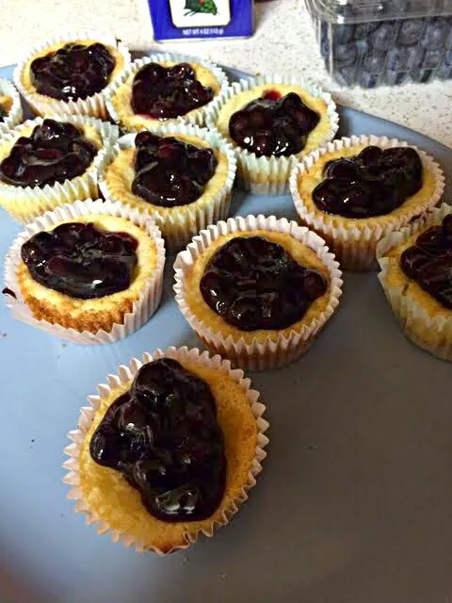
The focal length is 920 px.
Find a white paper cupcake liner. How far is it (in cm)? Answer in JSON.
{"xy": [127, 379], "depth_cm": 34.6}
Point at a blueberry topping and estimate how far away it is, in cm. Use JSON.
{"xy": [167, 443], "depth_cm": 30.4}
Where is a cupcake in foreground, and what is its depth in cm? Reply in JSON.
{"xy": [168, 449], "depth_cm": 30.3}
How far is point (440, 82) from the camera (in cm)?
47.0
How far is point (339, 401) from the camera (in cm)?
35.8
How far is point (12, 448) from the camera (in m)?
0.355
